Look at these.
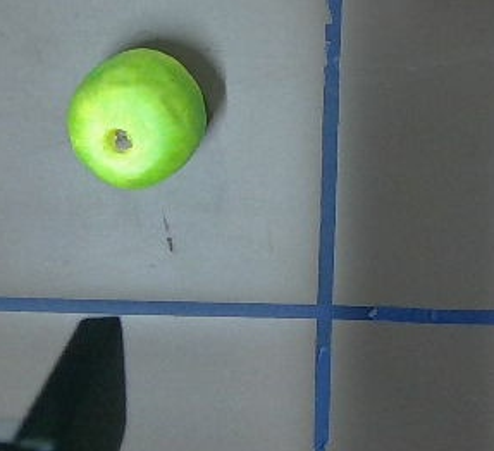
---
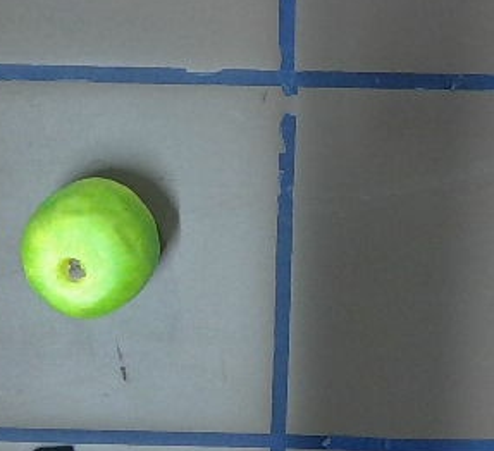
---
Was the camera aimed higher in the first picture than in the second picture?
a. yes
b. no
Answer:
b.
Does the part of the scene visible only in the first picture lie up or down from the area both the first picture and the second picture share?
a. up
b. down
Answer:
b.
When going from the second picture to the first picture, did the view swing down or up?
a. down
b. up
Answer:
a.
